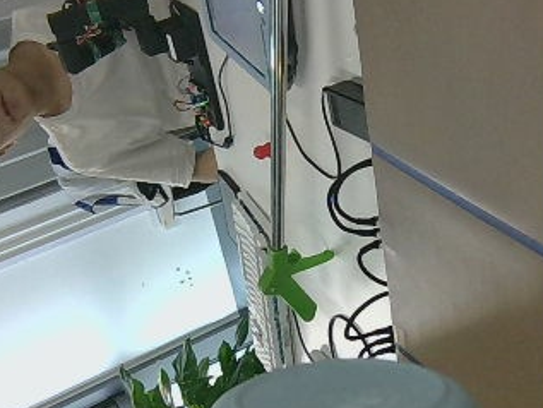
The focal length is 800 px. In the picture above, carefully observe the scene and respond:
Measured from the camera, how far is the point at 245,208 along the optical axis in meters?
1.327

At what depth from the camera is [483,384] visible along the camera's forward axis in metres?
0.701

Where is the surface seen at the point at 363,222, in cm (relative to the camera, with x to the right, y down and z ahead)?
(9.9, 1.9, 84.8)

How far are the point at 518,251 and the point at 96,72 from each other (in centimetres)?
113.6

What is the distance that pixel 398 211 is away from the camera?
2.366 ft

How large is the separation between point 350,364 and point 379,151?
0.568m

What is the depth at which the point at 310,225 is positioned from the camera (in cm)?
112.9

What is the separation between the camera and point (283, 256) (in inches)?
40.92

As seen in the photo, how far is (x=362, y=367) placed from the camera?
152 millimetres

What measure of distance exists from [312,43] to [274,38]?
0.203ft

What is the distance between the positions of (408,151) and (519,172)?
0.453 ft

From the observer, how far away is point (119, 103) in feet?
5.254

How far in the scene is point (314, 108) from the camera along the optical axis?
0.968 metres

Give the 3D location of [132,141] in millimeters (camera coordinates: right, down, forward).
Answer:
(-282, -126, 1666)

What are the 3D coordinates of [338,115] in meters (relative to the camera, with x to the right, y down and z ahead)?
(0.072, -0.094, 0.858)

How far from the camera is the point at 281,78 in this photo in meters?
0.883

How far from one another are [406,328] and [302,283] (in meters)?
0.471

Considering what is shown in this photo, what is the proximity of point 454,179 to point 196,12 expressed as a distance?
71.1 centimetres
